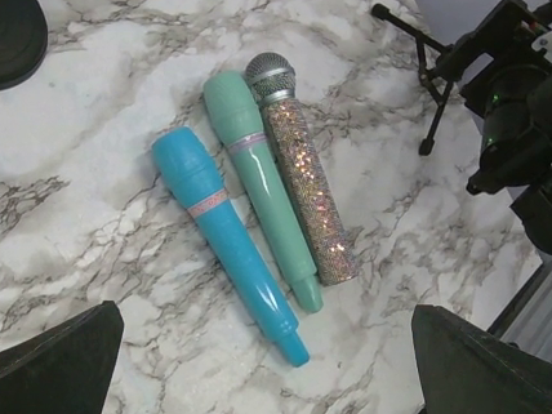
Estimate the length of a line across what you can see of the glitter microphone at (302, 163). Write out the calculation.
True size ≈ 22.7 cm
Opposite edges: (262, 55), (345, 278)
Size in pixels = √((345 − 262)² + (278 − 55)²) = 238 px
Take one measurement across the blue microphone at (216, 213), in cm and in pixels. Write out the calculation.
True size ≈ 23.5 cm
Opposite edges: (165, 134), (309, 359)
Size in pixels = √((309 − 165)² + (359 − 134)²) = 267 px
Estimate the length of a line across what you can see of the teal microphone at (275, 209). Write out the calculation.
True size ≈ 23.4 cm
Opposite edges: (216, 75), (320, 308)
Size in pixels = √((320 − 216)² + (308 − 75)²) = 255 px
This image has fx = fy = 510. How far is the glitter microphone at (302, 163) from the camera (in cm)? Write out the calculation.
Depth = focal length × true size ÷ size in pixels = 510 × 22.7 ÷ 238 = 48.6 cm
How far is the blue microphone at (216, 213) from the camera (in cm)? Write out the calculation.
Depth = focal length × true size ÷ size in pixels = 510 × 23.5 ÷ 267 = 44.9 cm
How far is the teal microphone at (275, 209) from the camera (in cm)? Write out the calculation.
Depth = focal length × true size ÷ size in pixels = 510 × 23.4 ÷ 255 = 46.8 cm
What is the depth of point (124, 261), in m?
0.408
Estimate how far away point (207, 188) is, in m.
0.417
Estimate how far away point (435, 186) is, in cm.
65.1
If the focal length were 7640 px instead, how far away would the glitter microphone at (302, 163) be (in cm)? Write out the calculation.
Depth = focal length × true size ÷ size in pixels = 7640 × 22.7 ÷ 238 = 728.7 cm
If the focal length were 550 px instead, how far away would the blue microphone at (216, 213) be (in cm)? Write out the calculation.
Depth = focal length × true size ÷ size in pixels = 550 × 23.5 ÷ 267 = 48.4 cm
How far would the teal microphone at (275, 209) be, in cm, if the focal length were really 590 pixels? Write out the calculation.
Depth = focal length × true size ÷ size in pixels = 590 × 23.4 ÷ 255 = 54.1 cm
